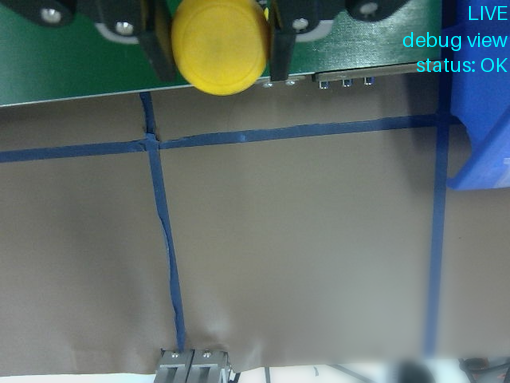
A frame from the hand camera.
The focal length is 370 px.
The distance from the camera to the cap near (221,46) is 13.7 centimeters.
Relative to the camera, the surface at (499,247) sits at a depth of 33.5 centimeters.
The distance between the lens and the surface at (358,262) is 34.6 centimeters.
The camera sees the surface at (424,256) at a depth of 34.1 centimeters.
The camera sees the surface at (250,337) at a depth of 37.5 centimeters.
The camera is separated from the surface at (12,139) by 32.7 centimeters.
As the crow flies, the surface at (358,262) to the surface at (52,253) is 29.3 centimeters.
